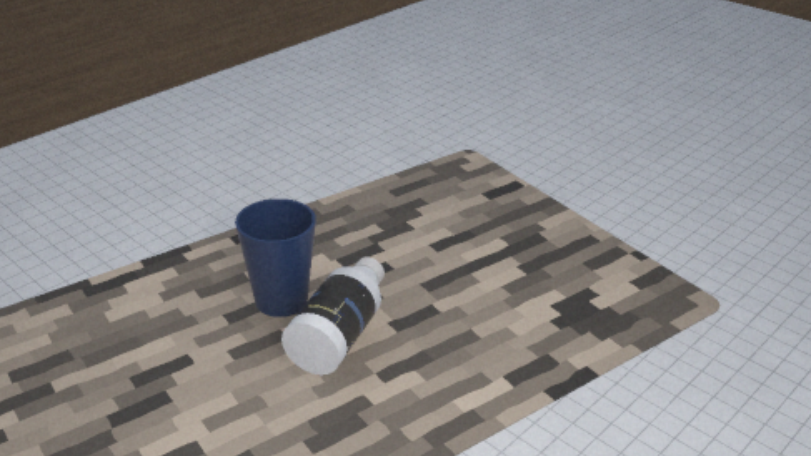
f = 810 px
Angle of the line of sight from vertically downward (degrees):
57
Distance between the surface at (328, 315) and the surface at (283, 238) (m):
0.129
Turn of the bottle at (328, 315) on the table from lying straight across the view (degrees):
68
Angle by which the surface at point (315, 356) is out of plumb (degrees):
0
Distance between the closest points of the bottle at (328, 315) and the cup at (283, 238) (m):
0.017
